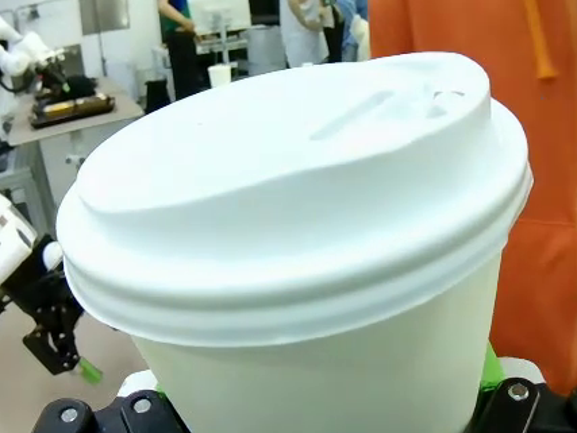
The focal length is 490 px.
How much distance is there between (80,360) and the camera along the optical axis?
532 millimetres

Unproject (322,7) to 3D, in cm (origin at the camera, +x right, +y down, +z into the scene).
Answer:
(22.9, -145.3, 320.5)

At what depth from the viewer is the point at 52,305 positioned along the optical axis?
0.52 meters

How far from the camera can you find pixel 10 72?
1930 mm

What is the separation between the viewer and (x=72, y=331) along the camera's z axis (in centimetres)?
53.3

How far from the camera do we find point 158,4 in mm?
3920

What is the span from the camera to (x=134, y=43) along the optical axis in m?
5.97

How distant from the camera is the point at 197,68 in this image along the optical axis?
465.0cm

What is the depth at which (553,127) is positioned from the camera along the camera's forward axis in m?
0.40

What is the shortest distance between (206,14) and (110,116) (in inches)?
126.87

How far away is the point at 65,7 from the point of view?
17.711 ft

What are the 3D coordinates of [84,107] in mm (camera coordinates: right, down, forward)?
(-905, -476, 2015)

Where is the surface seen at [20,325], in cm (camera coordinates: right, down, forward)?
(-47.7, 19.8, 77.5)

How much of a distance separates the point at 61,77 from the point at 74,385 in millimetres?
1868
